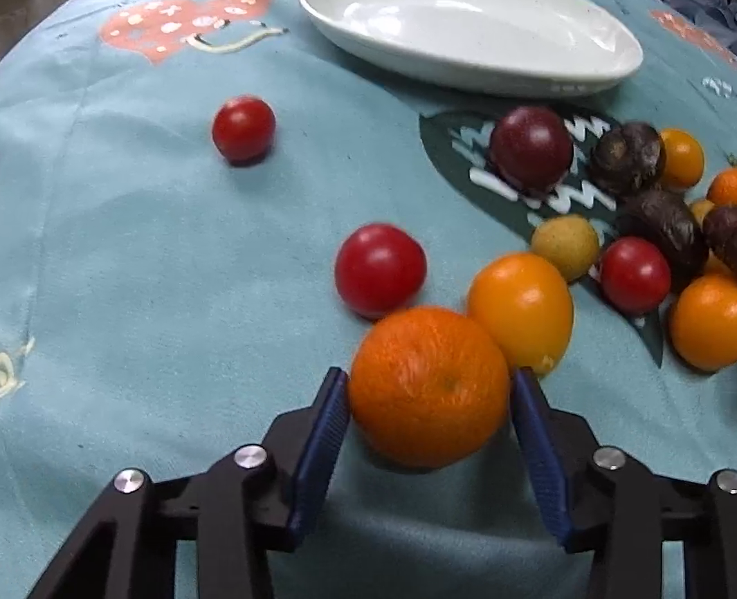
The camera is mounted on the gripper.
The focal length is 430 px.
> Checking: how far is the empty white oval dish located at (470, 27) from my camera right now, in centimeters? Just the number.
27.0
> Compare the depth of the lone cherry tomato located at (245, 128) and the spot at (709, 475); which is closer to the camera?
spot at (709, 475)
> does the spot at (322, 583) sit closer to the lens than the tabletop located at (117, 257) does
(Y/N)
Y
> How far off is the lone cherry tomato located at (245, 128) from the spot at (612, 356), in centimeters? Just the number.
17.9
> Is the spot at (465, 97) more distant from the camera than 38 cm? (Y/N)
N
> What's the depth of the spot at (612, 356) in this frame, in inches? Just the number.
5.4
